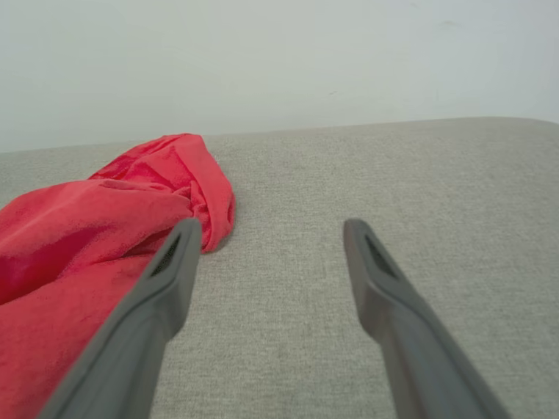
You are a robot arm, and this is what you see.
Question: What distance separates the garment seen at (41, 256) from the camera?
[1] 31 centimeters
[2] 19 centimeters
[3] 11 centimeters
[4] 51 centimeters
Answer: 2

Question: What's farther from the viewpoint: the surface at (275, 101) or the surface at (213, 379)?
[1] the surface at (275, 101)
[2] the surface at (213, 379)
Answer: 1

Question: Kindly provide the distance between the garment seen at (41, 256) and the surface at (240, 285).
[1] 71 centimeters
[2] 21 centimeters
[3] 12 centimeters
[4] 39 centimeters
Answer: 3

